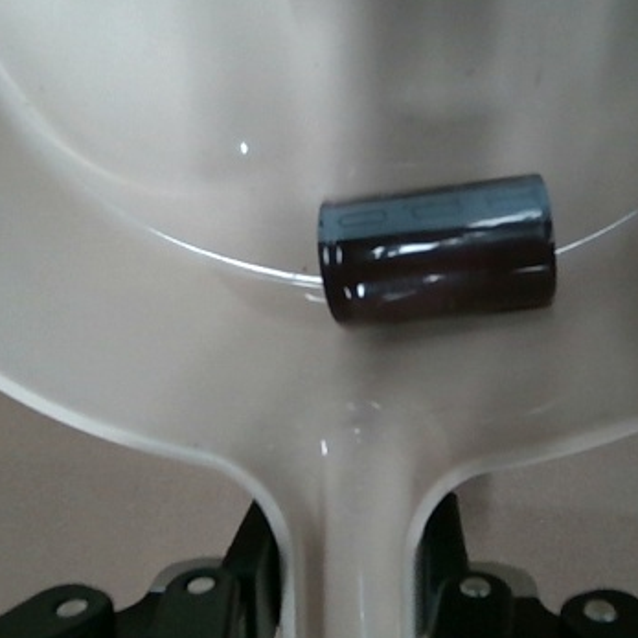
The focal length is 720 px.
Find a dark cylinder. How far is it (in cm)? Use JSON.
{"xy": [440, 247], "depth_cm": 17.3}
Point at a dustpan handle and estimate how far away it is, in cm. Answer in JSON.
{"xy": [359, 578], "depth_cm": 14.1}
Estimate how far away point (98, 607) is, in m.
0.11
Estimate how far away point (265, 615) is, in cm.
13.4
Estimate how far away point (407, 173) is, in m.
0.18
